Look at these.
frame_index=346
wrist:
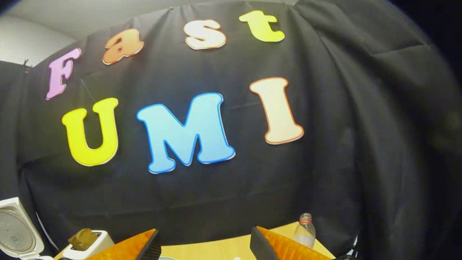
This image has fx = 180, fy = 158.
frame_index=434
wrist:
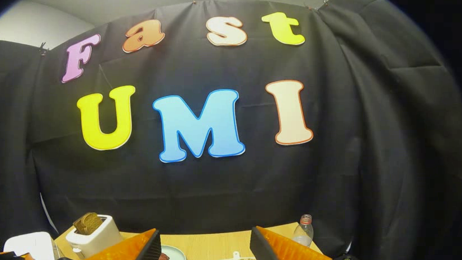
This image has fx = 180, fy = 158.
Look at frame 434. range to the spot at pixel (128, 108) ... 64.8 centimetres
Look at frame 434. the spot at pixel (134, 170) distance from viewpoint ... 63.3 centimetres
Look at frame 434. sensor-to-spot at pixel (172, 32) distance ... 71.6 centimetres
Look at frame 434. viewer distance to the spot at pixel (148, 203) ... 62.7 centimetres
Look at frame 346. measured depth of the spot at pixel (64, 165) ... 52.9 centimetres
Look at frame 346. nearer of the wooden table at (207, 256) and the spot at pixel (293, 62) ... The wooden table at (207, 256)
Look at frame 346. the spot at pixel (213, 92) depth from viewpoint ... 70.4 centimetres
